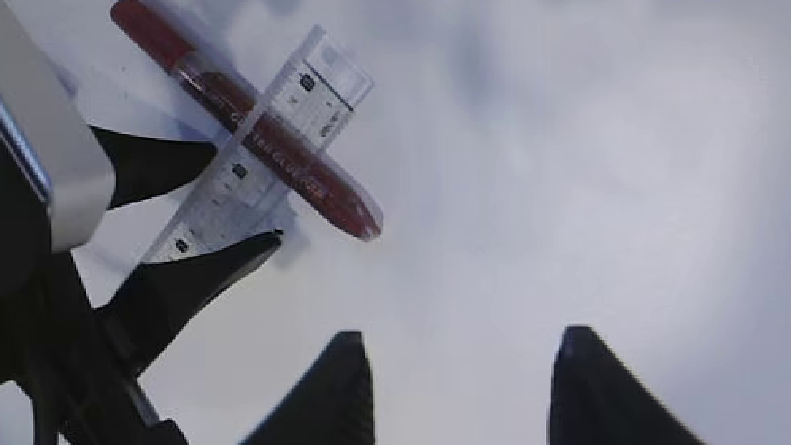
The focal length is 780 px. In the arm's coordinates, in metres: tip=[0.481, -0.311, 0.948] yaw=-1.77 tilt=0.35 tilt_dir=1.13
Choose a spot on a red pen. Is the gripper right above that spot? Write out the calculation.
Red pen: pixel (307, 170)
Where the gripper would land: (604, 118)
Error right in the image ~ -0.106 m
Error up in the image ~ -0.026 m
Image right, in the arm's axes = (cos(yaw), sin(yaw)) = (cos(-1.77), sin(-1.77)) = (-0.198, -0.980)
Image up, in the arm's axes = (-sin(yaw), cos(yaw)) = (0.980, -0.198)
Move = error right * image right + error up * image up = -0.106 * (-0.198, -0.980) + (-0.026) * (0.980, -0.198) = (-0.004, 0.109) m
Target = tip + move = (0.481, -0.311) + (-0.004, 0.109) = (0.477, -0.202) m
Length of the move = sqrt((-0.004)**2 + 0.109**2) = 0.109 m
Lined up (within 0.02 m)? 0.109 >= 0.02, so no
